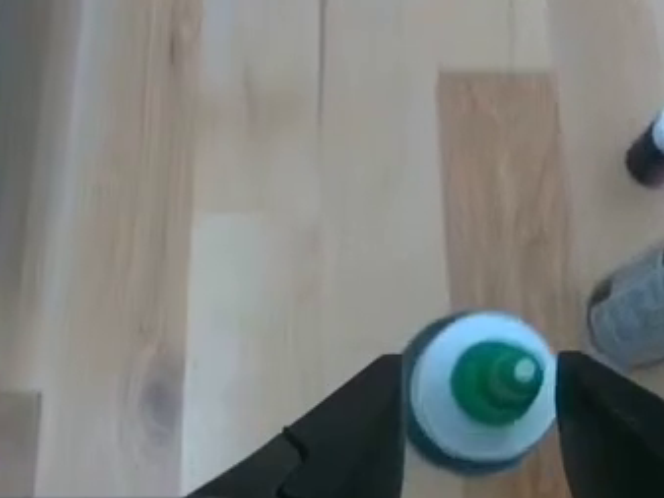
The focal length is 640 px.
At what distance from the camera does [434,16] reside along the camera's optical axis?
24.9 centimetres

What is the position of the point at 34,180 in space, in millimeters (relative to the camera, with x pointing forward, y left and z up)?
(236, 100, 23)

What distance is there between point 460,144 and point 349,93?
1.78 inches

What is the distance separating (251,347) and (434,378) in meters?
0.113

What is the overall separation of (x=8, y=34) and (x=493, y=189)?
0.607 ft

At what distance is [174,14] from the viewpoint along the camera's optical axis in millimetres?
253

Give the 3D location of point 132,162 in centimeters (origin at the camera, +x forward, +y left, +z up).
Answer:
(23.6, 6.8, 3.0)

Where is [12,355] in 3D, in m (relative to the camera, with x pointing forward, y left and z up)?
(0.218, 0.100, -0.034)

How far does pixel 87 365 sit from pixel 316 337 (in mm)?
73

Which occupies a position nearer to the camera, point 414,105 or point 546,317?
point 546,317

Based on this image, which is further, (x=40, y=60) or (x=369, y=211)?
(x=40, y=60)

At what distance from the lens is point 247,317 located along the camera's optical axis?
0.218 meters

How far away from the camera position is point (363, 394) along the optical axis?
0.087m

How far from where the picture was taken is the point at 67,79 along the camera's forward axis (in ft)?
0.809

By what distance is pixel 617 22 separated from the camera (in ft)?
0.805

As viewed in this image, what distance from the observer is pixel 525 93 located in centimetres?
23.8

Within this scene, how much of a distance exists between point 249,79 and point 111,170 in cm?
5.8

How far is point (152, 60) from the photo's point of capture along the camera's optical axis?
248mm

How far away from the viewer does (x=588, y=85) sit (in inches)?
9.36
